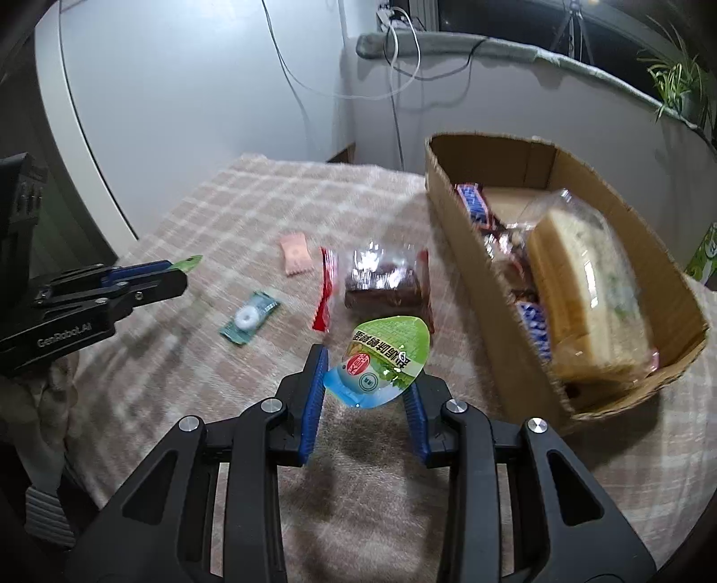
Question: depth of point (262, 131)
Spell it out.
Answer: Forty-three centimetres.

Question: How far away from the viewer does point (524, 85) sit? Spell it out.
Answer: Thirty-nine centimetres.

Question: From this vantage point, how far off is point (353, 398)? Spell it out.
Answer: Nine centimetres.

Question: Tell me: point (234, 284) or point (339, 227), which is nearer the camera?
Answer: Point (234, 284).

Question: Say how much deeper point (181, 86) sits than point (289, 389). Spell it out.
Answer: Sixteen centimetres.

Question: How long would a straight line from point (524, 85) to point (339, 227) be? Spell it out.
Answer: Fifty-four centimetres.

